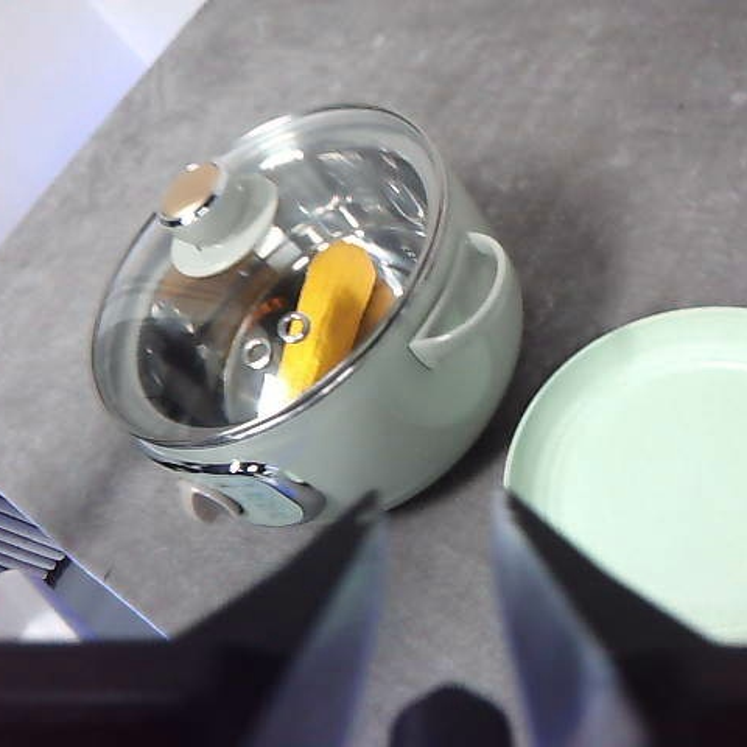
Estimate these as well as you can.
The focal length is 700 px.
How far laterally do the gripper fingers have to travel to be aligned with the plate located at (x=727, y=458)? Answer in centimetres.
Looks like 15.2 centimeters right.

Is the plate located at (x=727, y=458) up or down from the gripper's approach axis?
It's down.

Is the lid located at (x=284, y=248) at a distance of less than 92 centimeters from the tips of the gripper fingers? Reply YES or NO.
YES.

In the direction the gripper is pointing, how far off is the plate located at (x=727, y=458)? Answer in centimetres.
The plate located at (x=727, y=458): 21.3 centimeters.

